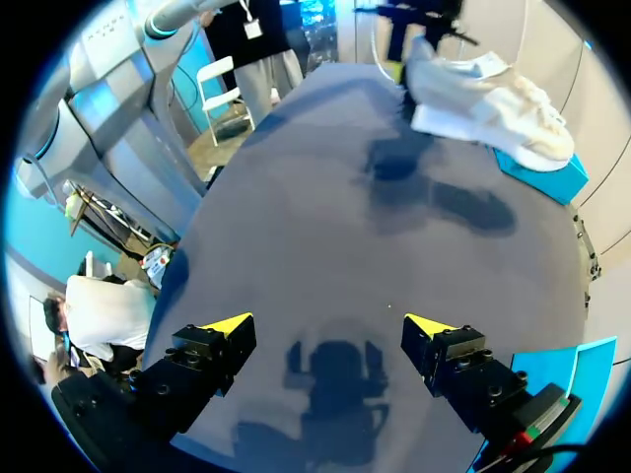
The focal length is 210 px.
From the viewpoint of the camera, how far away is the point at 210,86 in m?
1.644

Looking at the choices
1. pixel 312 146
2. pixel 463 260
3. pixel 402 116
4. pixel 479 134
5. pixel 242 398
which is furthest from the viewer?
pixel 402 116

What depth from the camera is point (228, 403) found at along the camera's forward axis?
0.215 metres

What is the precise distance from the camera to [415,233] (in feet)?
1.011

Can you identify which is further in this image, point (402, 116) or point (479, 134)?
point (402, 116)

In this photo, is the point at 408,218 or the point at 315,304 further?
the point at 408,218

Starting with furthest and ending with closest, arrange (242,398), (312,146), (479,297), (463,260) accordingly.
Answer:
1. (312,146)
2. (463,260)
3. (479,297)
4. (242,398)

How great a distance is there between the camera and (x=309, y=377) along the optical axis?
233 millimetres

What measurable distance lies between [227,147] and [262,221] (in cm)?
180.6

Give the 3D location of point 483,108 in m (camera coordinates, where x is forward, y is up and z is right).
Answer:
(0.148, 0.150, 0.173)

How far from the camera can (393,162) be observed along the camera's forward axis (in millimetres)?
376

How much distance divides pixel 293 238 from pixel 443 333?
0.274 meters

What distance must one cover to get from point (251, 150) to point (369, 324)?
0.438 meters

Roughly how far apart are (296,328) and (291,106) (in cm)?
57.1

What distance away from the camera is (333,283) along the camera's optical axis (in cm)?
28.6

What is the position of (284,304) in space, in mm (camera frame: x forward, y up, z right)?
(279, -87, -64)

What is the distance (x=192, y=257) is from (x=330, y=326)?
0.275 meters

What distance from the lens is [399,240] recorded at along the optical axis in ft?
1.000

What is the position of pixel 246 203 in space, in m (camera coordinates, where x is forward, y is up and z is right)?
(0.361, 0.073, -0.155)

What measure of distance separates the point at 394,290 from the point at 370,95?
57.0 cm

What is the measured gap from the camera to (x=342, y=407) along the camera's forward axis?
211mm

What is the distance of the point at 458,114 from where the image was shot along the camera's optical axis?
171 mm

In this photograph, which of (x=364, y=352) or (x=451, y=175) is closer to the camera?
(x=364, y=352)
